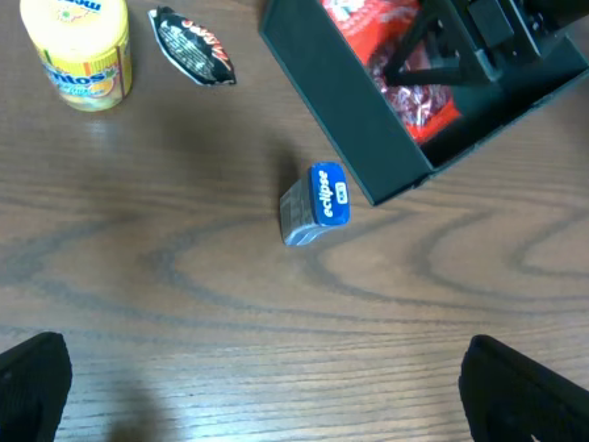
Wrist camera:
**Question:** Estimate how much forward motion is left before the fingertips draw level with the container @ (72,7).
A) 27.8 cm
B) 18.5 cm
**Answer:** B

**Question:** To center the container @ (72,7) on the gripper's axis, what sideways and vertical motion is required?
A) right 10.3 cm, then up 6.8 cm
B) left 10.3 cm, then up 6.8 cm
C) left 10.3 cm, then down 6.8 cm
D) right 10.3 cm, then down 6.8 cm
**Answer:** B

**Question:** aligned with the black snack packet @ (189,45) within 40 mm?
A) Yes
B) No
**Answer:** B

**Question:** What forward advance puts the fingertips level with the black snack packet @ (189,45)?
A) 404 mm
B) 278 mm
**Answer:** B

